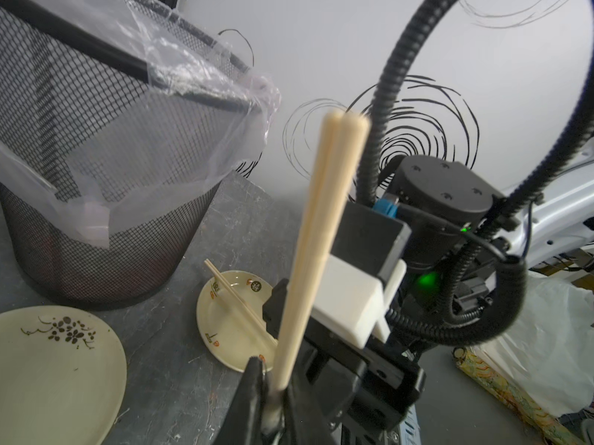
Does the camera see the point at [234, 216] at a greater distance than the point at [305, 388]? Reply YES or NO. YES
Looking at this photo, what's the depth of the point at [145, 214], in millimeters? Approx. 188 millimeters
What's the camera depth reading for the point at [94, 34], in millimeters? Approx. 113 millimeters
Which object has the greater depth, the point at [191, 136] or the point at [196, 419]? The point at [196, 419]
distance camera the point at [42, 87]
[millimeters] Approx. 125 millimeters
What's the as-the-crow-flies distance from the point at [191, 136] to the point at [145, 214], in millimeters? Approx. 73 millimeters
